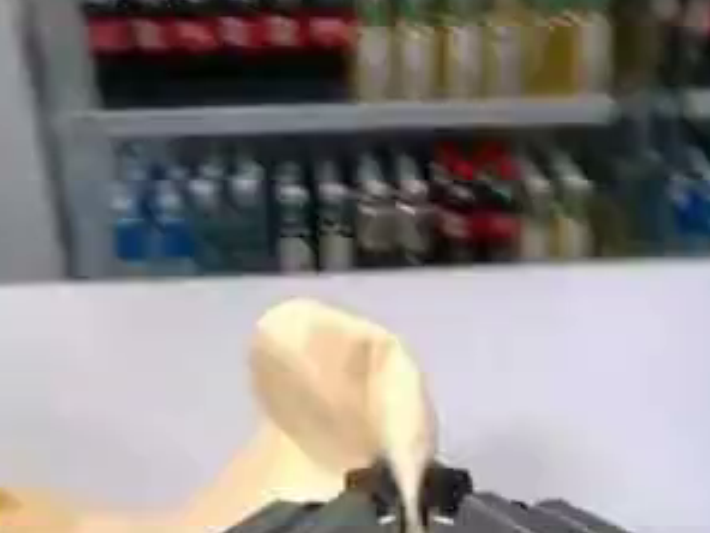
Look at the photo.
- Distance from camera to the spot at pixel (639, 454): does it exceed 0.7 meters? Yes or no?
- No.
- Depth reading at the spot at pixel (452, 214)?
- Approximately 1.412 meters.
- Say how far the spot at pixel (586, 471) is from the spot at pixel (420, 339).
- Approximately 0.154 meters.
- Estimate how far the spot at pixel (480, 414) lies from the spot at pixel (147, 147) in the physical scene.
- Approximately 1.222 meters.
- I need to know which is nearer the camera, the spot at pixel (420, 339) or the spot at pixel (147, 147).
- The spot at pixel (420, 339).
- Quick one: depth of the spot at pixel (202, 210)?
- Approximately 1.359 meters.
